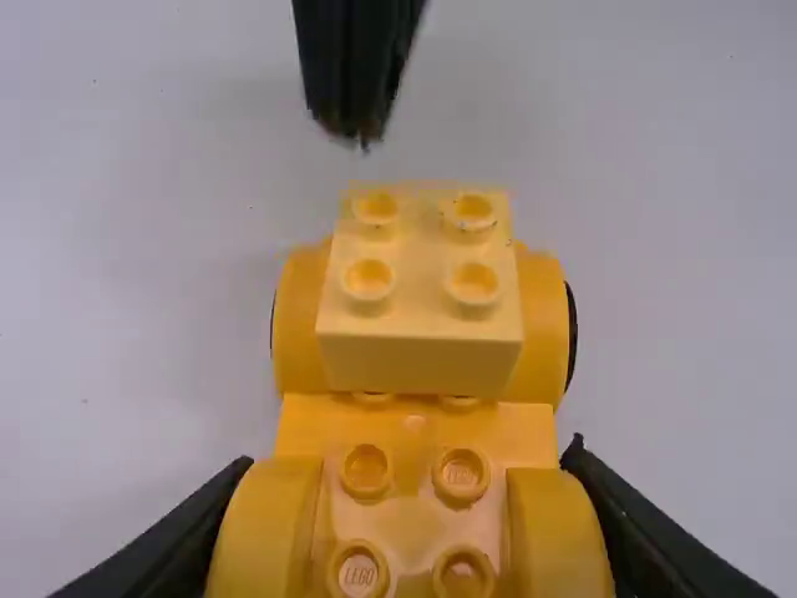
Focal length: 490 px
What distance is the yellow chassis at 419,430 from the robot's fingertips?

1.6 cm.

